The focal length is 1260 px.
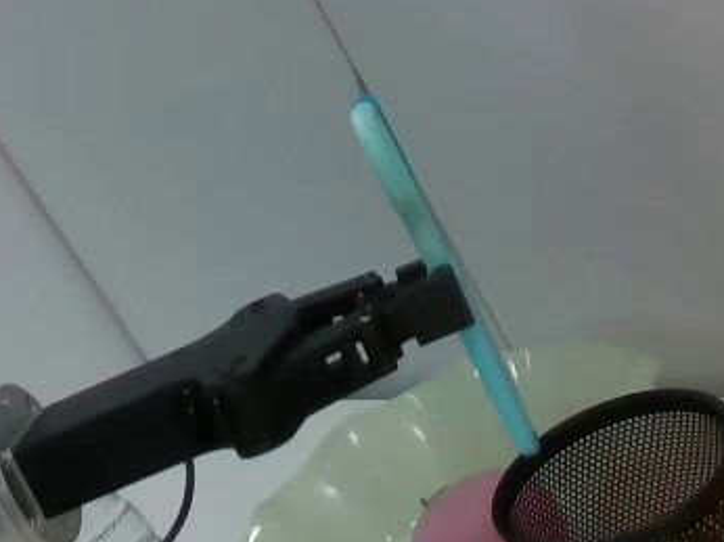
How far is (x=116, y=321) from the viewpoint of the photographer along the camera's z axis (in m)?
1.029

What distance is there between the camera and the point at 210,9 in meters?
0.719

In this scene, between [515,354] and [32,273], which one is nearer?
[515,354]

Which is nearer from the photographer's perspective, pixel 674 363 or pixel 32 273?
pixel 674 363

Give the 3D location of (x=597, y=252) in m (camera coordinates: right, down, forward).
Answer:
(0.115, -0.009, 0.630)

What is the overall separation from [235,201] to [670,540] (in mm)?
490

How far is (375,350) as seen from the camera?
0.411m

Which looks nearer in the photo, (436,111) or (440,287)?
(440,287)

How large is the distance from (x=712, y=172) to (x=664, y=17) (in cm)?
7.2

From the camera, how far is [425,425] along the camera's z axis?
2.125 ft

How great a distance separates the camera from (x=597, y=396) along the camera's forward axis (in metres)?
0.589

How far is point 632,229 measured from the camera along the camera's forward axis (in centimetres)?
60.7

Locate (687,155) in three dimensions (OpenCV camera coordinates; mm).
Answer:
(140, -50, 562)

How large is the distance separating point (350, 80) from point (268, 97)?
7.1 cm

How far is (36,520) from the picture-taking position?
42.7 cm

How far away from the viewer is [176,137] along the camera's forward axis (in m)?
0.815

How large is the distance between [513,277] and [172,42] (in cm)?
25.3

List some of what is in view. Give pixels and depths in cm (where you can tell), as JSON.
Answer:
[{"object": "scissors", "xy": [434, 239]}, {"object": "pale green fruit plate", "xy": [329, 509], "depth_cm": 62.6}]
